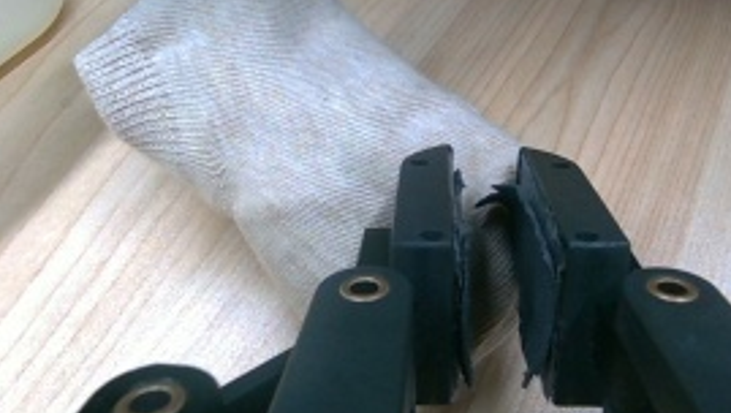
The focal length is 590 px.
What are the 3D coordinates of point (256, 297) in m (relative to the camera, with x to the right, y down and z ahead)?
(-0.022, 0.019, 0.126)

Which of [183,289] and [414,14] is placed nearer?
[183,289]

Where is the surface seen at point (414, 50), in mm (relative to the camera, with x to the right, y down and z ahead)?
(14, -43, 164)

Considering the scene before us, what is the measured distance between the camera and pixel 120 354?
12.2 cm

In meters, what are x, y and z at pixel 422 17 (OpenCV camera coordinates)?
(0.017, -0.055, 0.171)

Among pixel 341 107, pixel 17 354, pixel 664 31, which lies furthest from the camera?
pixel 664 31

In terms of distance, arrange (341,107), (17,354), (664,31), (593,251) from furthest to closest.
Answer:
(664,31)
(17,354)
(341,107)
(593,251)

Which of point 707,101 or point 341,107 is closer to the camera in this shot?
point 341,107

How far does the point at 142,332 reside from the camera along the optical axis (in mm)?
124

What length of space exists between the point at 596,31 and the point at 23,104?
0.510 ft

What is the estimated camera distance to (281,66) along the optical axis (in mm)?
96

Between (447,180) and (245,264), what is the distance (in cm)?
6.0

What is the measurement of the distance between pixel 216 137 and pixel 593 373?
0.226 ft

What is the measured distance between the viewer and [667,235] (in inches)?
4.87

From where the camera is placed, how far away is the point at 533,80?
0.504 ft

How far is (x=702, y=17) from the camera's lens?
162 millimetres

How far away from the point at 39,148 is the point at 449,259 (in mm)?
123

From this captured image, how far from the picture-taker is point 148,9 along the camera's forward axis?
0.335 ft

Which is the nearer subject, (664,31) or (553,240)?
(553,240)

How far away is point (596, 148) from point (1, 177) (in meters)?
0.142

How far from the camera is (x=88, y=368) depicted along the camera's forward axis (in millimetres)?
121

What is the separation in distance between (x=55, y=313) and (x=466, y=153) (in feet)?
0.296

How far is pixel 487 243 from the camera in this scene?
9.4cm
